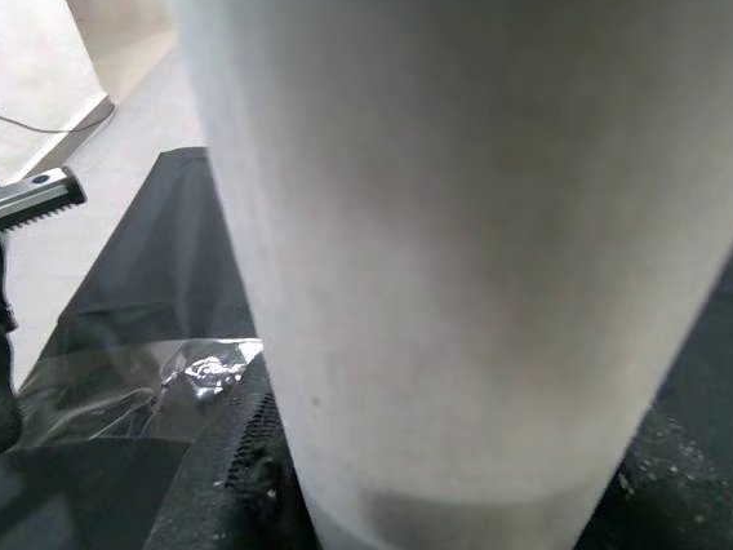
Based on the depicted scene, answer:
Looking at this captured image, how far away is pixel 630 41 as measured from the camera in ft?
0.11

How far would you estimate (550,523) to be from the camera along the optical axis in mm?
56

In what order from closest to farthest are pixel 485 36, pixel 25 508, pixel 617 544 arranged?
pixel 485 36, pixel 617 544, pixel 25 508

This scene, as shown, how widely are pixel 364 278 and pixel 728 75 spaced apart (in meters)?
0.03

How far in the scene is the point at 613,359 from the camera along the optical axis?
50 mm

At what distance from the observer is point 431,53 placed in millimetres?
35

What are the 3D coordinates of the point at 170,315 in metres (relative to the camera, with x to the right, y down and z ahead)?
(-0.118, 0.025, 0.318)

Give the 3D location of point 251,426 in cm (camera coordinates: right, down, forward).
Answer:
(-1.4, 1.9, 6.5)

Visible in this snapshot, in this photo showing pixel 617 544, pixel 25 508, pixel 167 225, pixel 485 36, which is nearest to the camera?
pixel 485 36

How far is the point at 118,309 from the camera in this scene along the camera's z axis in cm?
32.4

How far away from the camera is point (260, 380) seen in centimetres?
7.3

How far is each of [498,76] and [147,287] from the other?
13.19 inches

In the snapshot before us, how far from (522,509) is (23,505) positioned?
0.26 m

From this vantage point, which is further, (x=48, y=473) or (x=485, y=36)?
(x=48, y=473)

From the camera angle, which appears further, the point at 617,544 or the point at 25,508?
the point at 25,508

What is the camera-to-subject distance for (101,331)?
31.2cm

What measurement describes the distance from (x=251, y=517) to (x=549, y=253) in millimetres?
42

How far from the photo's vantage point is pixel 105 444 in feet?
0.84

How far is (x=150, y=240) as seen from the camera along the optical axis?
0.37 metres

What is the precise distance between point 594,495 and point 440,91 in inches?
1.87

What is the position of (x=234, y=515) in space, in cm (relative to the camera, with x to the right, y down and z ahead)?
(-1.4, 2.6, 5.7)

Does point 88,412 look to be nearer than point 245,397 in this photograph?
No

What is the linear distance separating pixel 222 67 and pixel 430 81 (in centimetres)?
1.6
